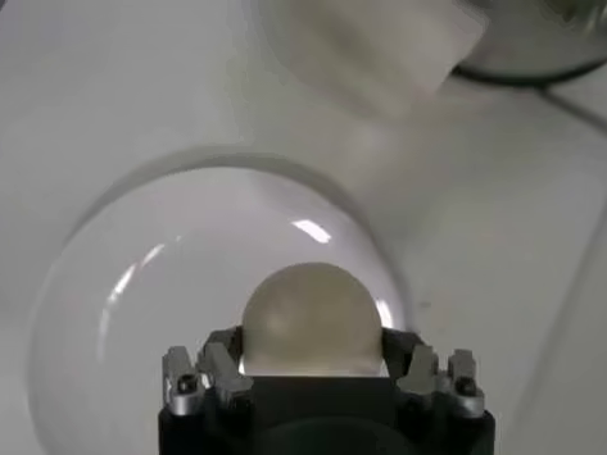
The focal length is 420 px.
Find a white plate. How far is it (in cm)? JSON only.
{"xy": [161, 269], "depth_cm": 36.1}
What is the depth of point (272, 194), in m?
0.369
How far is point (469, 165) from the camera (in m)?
0.425
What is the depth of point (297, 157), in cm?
38.9
